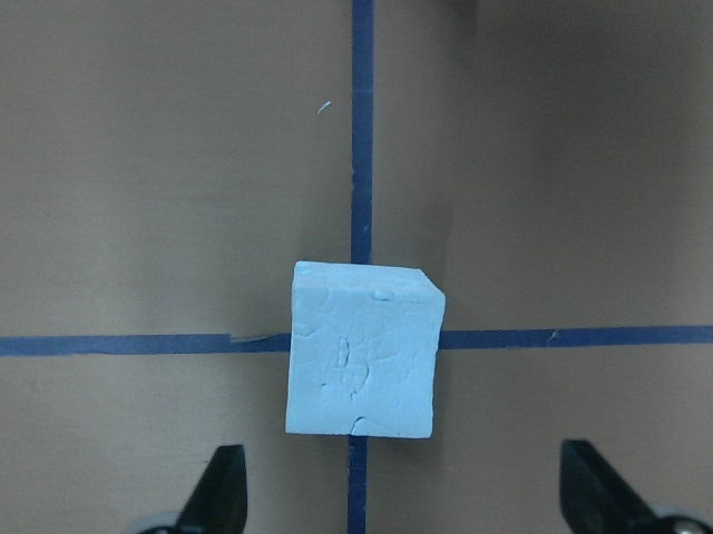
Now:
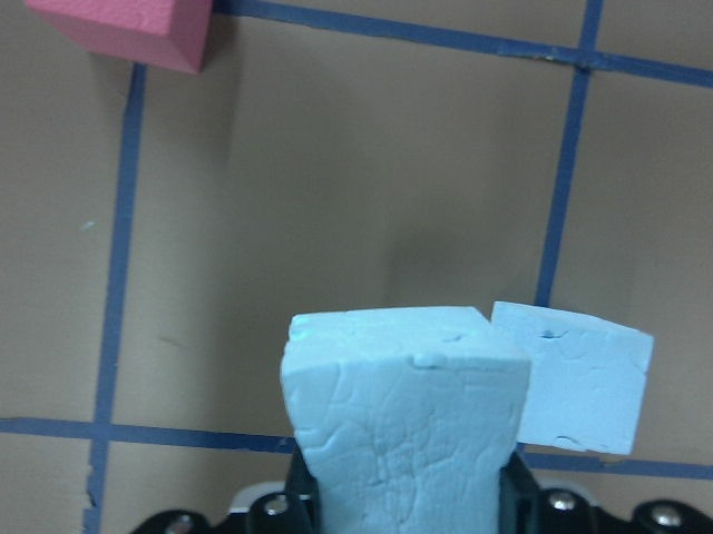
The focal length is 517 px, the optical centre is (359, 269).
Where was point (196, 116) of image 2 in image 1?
out of view
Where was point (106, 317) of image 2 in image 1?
[351, 213]
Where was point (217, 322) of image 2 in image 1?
[473, 207]
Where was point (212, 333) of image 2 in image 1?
[467, 220]
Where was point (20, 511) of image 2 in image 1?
[274, 436]
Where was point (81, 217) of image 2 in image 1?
[315, 97]
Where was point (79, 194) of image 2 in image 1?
[310, 69]
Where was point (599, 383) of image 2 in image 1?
out of view
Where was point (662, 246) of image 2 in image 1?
out of view
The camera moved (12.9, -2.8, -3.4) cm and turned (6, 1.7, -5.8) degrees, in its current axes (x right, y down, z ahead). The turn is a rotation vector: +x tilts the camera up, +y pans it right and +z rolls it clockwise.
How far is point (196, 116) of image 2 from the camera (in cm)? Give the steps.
Same point in image 1: out of view, so can't triangulate
Depth by eye ≈ 27.7 cm
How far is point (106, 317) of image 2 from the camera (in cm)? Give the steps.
Same point in image 1: (351, 213)
Lens distortion: small
With the camera's turn undone = (351, 213) rotated by (-6, -1.7, 5.8) degrees = (339, 266)
Shift in x = 339 − 106 = 233 px
Pixels from centre = 339 − 359 = -20 px
Depth = (focal length × move right − pixels from centre × move ahead) ÷ shift = (517 × 12.9 − (-20) × (-3.4)) ÷ 233 = (6669.3 − 68) ÷ 233 = 6601.3 ÷ 233 = 28.3 cm
